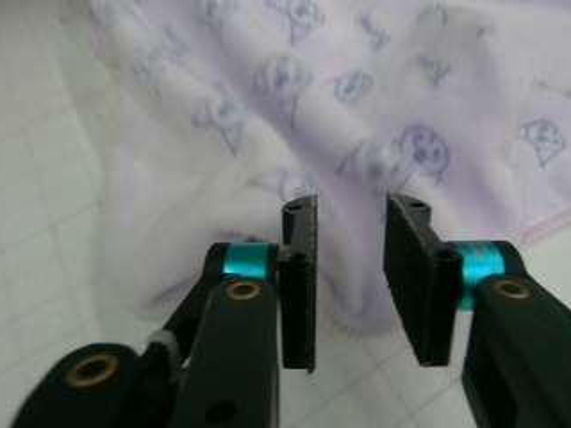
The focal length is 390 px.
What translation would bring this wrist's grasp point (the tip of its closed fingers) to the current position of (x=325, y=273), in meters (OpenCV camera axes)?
(-0.002, 0.015, 0.030)

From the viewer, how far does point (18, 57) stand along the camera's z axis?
0.272 meters

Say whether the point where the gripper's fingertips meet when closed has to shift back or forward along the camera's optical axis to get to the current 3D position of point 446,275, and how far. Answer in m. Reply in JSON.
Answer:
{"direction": "back", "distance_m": 0.039}

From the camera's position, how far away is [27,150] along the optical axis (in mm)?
224

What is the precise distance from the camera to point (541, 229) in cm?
16.2

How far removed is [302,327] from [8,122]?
0.797 feet

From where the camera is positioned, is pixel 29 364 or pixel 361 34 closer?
pixel 29 364

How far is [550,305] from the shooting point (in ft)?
0.200

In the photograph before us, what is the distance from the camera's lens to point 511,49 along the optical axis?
224 mm

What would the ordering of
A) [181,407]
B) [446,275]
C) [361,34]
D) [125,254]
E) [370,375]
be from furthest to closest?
[361,34], [125,254], [370,375], [446,275], [181,407]

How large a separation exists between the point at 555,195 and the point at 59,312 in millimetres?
226

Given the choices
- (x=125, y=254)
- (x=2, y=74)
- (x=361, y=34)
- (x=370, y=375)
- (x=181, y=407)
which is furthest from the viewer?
(x=2, y=74)

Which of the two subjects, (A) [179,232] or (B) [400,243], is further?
(A) [179,232]

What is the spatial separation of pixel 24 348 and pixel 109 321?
3.5 centimetres

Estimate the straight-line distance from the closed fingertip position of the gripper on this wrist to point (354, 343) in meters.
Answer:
0.057

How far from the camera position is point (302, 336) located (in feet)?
0.258

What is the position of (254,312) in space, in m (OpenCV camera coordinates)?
(-0.005, 0.016, 0.064)

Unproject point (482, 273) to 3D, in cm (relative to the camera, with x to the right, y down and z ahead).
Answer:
(3.9, 1.2, 7.4)

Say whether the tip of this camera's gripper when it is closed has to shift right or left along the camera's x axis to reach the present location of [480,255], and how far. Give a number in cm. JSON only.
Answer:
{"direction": "right", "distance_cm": 2.3}

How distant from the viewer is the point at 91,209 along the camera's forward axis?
196mm

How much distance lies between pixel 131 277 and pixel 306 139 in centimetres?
9.2

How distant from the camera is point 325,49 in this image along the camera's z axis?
0.205 m

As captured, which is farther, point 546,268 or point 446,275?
point 546,268

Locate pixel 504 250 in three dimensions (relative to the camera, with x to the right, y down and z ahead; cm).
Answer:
(4.5, 0.8, 7.7)

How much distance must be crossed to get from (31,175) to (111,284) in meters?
0.087

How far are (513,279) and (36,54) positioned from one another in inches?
12.44

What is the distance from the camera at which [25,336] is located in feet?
0.544
